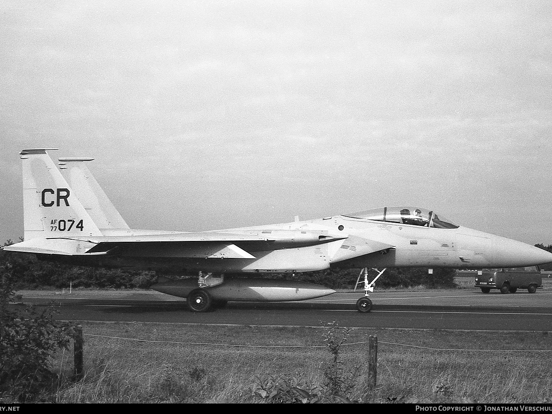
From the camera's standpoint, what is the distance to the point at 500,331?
41.3 feet

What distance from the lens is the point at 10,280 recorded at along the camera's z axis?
6164 mm

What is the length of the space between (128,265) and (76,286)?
1680 cm

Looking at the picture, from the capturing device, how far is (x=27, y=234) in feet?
59.1

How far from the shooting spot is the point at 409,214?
1722 centimetres

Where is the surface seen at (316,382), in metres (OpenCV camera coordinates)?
(0.50, 2.18, 6.58)

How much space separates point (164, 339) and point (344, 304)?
11647mm

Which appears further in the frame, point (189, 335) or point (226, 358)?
point (189, 335)

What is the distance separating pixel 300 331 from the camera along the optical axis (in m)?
12.3

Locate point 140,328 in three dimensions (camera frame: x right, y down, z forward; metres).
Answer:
(-3.31, 2.95, 12.81)

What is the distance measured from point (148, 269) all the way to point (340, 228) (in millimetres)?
6747

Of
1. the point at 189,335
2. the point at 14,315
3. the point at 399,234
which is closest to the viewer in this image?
the point at 14,315

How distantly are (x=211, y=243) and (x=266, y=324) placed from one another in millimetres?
4050

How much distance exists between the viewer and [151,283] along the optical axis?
34392 mm

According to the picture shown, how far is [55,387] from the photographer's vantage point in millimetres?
6387

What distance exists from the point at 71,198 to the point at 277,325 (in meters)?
8.88

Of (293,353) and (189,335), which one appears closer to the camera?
(293,353)

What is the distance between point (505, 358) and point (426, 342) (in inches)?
75.1

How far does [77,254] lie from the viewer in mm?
17293

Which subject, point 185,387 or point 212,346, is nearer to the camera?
point 185,387

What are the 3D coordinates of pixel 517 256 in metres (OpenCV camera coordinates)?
(7.48, 1.55, 16.51)

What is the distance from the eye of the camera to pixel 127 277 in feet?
112

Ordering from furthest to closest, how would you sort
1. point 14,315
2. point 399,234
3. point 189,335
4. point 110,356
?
point 399,234 > point 189,335 > point 110,356 > point 14,315
